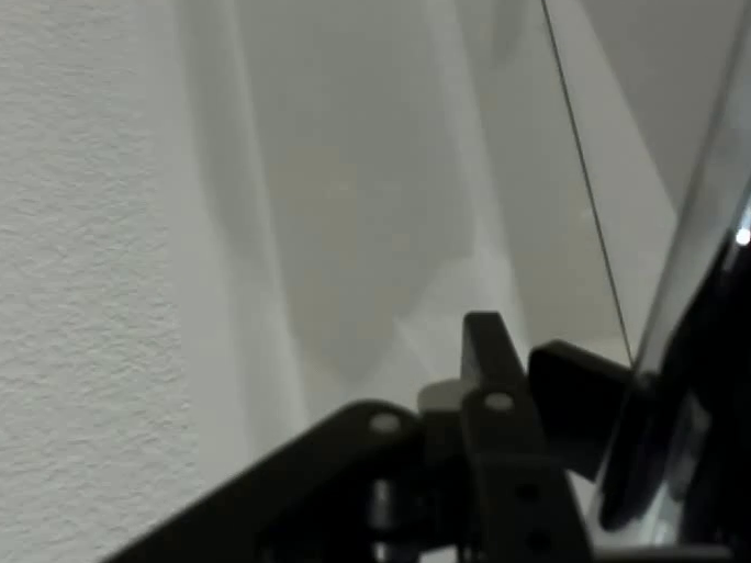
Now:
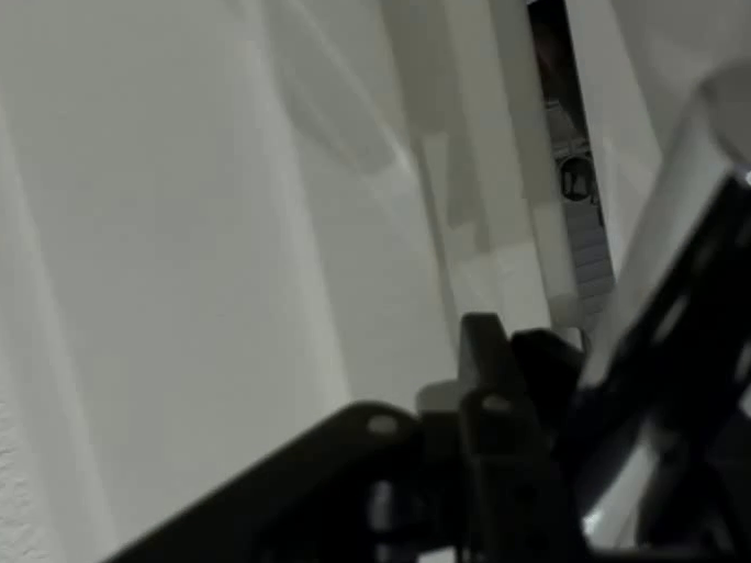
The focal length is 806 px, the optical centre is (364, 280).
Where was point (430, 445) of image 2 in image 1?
on the gripper
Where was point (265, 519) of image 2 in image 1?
on the gripper
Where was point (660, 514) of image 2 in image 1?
on the gripper
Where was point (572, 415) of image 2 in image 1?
on the gripper
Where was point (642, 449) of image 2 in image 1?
on the gripper
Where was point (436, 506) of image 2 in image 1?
on the gripper
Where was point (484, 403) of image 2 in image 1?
on the gripper
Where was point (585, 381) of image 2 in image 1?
on the gripper
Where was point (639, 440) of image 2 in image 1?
on the gripper
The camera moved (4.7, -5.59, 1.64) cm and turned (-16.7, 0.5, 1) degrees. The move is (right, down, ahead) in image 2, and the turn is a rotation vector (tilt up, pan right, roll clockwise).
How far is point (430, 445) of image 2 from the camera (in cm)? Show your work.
Match in image 1: it moves with the camera, so can't triangulate
Estimated depth ≈ 12.4 cm
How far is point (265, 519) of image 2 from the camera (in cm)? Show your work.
Match in image 1: it moves with the camera, so can't triangulate
Estimated depth ≈ 9.8 cm
